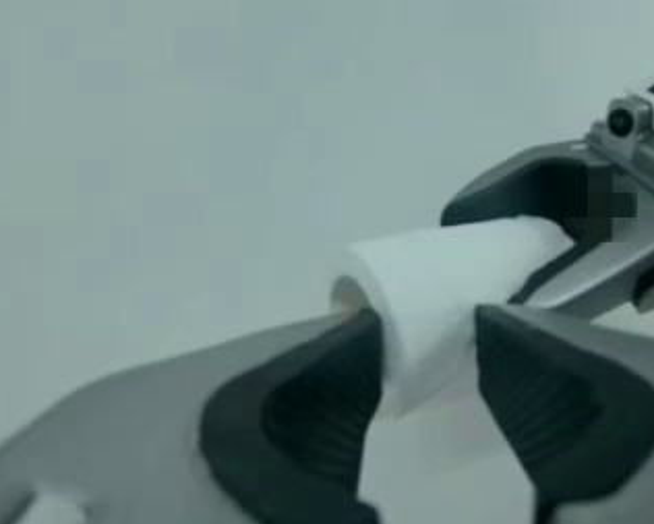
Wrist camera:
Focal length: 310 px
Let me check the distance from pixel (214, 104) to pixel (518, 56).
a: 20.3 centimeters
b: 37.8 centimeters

b: 37.8 centimeters

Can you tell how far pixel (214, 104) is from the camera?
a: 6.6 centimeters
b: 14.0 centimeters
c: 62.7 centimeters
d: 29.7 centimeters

d: 29.7 centimeters

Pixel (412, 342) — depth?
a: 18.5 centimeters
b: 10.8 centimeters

b: 10.8 centimeters

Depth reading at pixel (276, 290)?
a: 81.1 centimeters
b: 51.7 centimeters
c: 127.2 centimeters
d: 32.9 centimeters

d: 32.9 centimeters

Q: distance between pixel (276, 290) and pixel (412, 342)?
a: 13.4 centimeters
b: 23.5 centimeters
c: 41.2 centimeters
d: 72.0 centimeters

b: 23.5 centimeters

